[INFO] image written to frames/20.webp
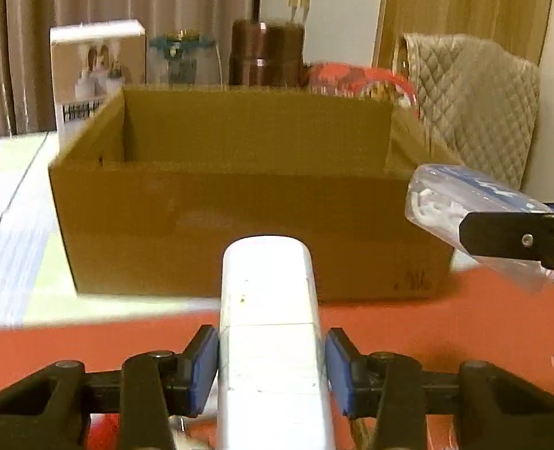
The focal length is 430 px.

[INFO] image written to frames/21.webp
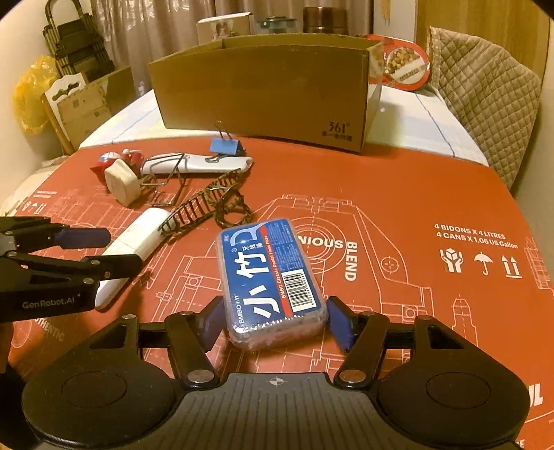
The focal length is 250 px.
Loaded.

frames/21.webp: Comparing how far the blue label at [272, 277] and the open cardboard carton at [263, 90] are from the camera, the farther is the open cardboard carton.
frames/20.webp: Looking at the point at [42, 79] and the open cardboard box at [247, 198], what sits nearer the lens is the open cardboard box at [247, 198].
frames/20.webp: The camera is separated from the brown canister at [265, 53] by 59.2 cm.
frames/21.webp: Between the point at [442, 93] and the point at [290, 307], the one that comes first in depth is the point at [290, 307].
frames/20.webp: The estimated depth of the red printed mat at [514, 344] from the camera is 34.5 cm.
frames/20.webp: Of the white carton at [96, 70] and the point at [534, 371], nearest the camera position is the point at [534, 371].
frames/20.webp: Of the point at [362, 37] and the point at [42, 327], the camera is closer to the point at [42, 327].
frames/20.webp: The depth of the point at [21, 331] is 31.3 cm.
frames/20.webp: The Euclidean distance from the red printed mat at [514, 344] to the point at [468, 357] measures 5.8 cm.
